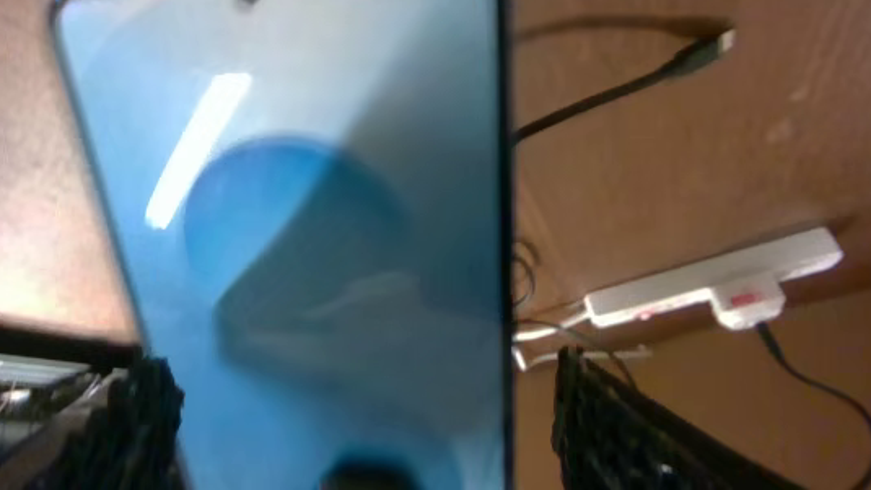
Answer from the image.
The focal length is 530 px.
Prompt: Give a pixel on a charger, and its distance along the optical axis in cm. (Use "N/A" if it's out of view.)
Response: (692, 59), 21.6 centimeters

